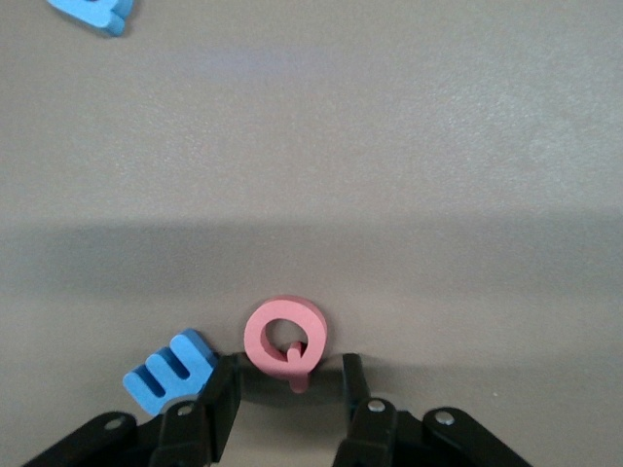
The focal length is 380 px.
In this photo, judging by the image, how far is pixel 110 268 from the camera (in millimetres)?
159

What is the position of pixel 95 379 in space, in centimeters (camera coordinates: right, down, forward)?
(-9.6, 6.4, 16.5)

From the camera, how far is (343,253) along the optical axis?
15.0 centimetres

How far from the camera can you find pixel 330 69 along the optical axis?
0.142m

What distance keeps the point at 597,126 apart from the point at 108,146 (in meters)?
0.188

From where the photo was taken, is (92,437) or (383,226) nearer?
(92,437)

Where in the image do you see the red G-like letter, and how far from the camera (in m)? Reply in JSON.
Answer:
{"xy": [284, 341], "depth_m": 0.155}

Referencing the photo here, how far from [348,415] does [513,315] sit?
0.076 m

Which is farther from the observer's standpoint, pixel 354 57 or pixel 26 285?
pixel 26 285

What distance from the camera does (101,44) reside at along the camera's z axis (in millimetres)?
149

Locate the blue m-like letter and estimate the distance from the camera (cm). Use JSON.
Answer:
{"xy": [172, 368], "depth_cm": 15.4}

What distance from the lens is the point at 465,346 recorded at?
0.149m

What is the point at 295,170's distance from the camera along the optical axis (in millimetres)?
148

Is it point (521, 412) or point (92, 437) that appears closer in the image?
point (92, 437)

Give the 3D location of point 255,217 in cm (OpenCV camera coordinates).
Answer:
(-2.3, -0.7, 15.1)

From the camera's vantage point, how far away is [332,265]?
15.0 centimetres

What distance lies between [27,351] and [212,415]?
4.17 inches

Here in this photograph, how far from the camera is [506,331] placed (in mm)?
147

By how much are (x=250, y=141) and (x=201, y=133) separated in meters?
0.020
